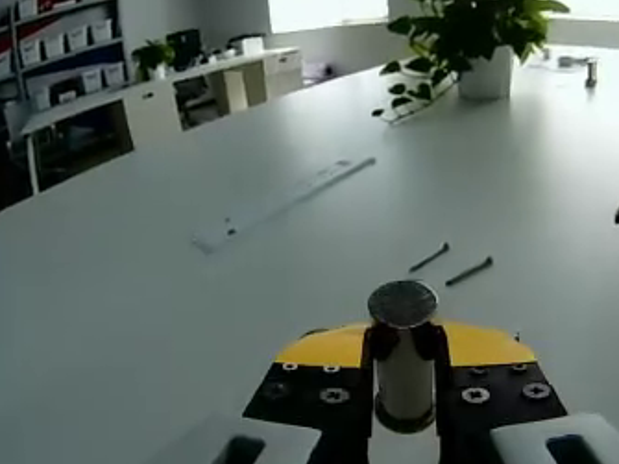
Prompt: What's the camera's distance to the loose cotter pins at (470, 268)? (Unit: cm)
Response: Around 33.4 centimeters.

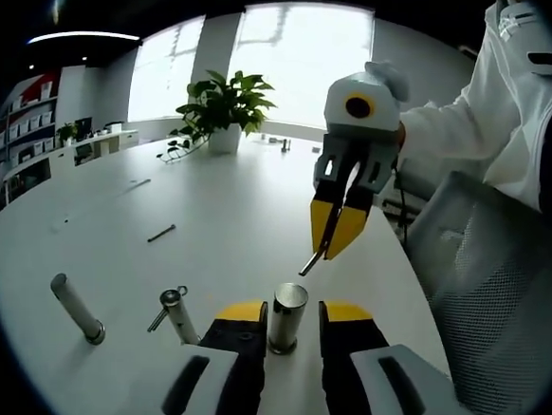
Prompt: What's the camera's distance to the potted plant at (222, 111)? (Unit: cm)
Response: Around 68.8 centimeters.

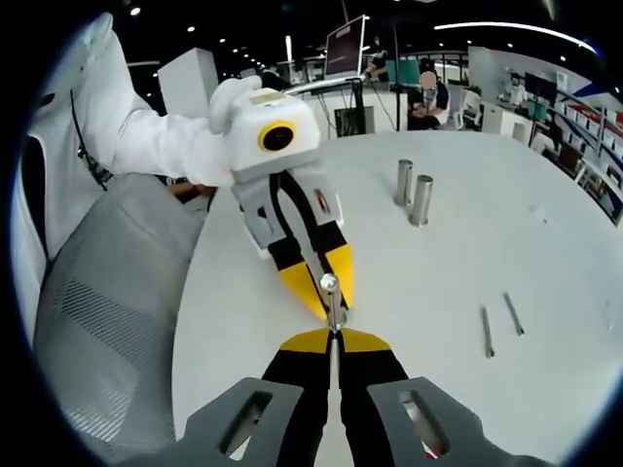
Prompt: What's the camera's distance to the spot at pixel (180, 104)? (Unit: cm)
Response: Around 255.9 centimeters.

